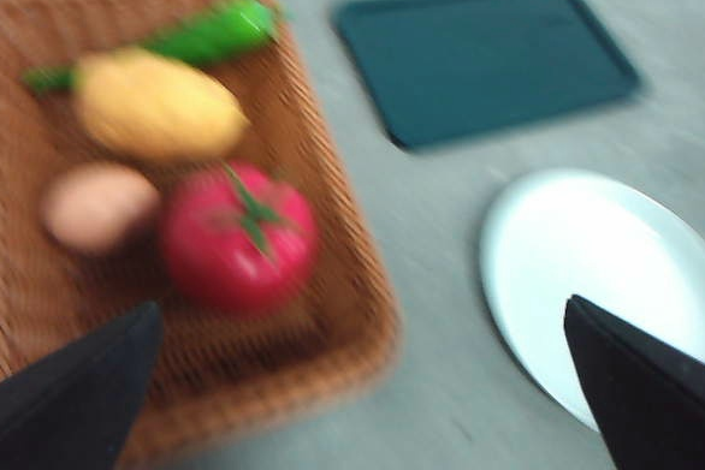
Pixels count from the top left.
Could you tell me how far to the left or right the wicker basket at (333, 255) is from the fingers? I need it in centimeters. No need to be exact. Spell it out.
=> two centimetres left
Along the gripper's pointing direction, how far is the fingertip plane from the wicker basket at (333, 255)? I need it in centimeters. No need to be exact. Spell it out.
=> eighteen centimetres
